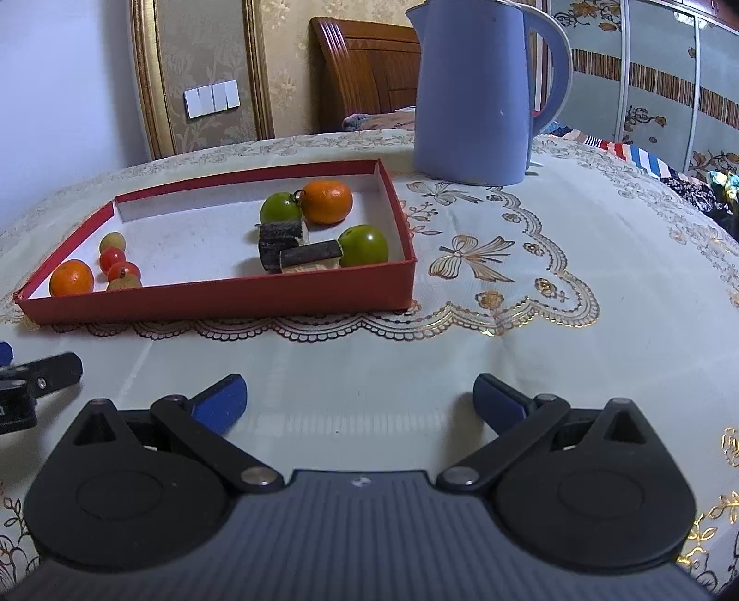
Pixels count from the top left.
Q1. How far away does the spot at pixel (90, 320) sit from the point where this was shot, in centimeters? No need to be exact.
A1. About 19 centimeters

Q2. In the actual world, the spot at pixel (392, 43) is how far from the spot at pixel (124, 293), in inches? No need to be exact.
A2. About 58 inches

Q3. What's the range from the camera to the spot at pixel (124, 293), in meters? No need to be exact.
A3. About 0.18 meters

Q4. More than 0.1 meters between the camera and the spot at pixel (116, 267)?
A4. Yes

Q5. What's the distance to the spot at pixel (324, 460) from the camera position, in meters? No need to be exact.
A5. About 0.13 meters

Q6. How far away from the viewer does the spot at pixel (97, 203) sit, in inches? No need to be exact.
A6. About 17 inches

